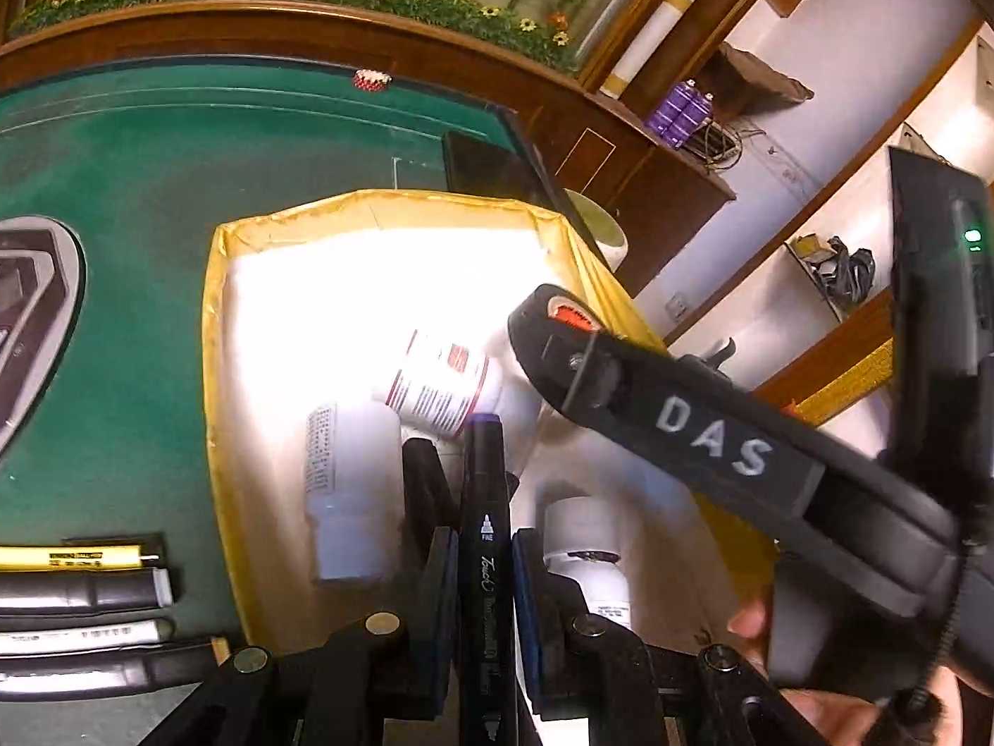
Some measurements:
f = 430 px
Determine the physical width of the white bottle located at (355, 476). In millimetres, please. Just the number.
31
